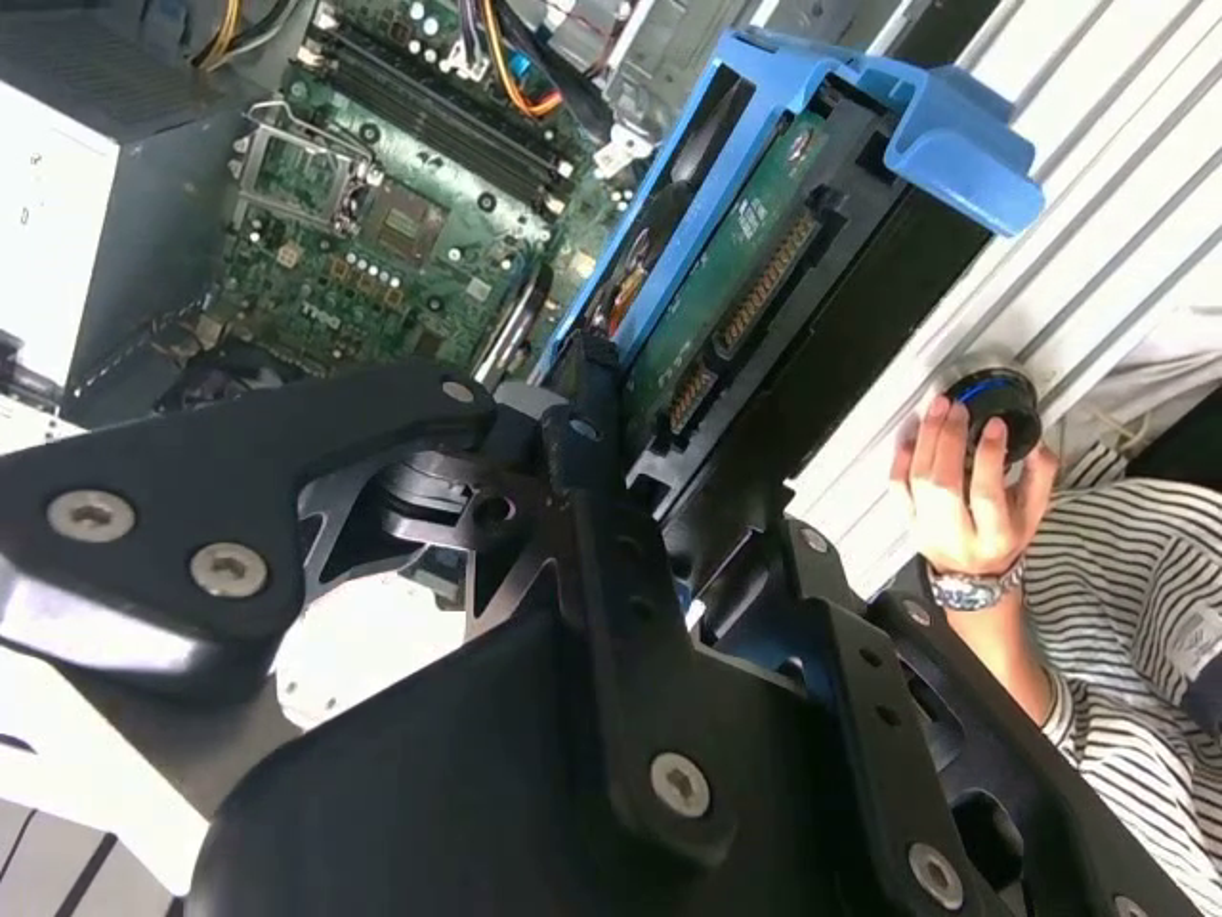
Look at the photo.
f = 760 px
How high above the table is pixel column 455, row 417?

382 mm.

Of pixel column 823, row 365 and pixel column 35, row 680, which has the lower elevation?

Pixel column 823, row 365.

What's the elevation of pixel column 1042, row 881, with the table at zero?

426 mm.

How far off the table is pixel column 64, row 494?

419 mm.

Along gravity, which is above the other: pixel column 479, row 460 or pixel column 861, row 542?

Pixel column 479, row 460.

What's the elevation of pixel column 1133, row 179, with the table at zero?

0 mm.

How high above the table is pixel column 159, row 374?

101 mm.

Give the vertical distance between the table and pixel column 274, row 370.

73 mm.

